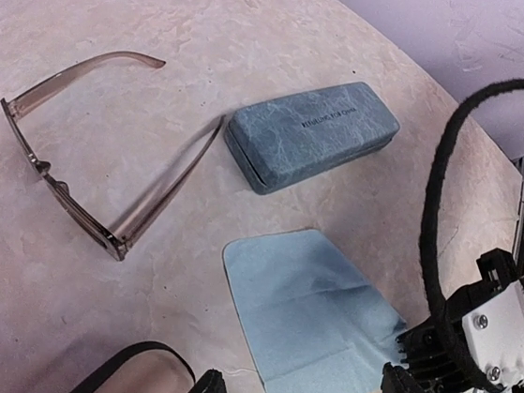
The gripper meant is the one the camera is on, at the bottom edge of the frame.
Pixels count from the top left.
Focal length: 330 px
Question: Fingertips to the grey-blue case at (284, 140), what's the distance? Tell me briefly.
Answer: Close to 18.2 centimetres.

Question: How far is the light-blue cloth at (321, 331) laterally from where the fingertips are? Tell me briefly.
Answer: Roughly 1.4 centimetres to the right.

Question: With 6 centimetres more along my pointing direction, would I still be short of the light-blue cloth at (321, 331)? Return a boolean.
Answer: true

